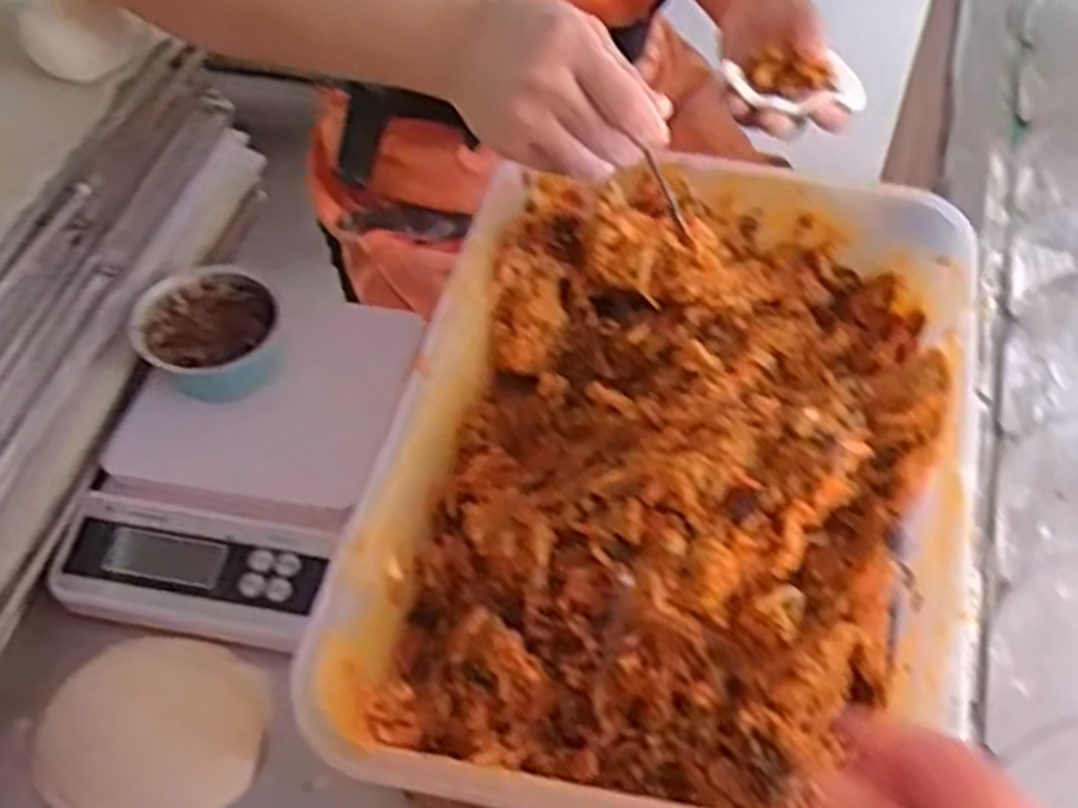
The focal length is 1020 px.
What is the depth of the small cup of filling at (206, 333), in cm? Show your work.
Edge pixels: (129, 335), (284, 336)
Actual span ≈ 8.9 cm
Apparent span = sqrt((284 - 129)^2 + (336 - 335)^2) = 155 px
Distance = focal length * actual span / apparent span = 1020 * 8.9 / 155 = 58.6 cm
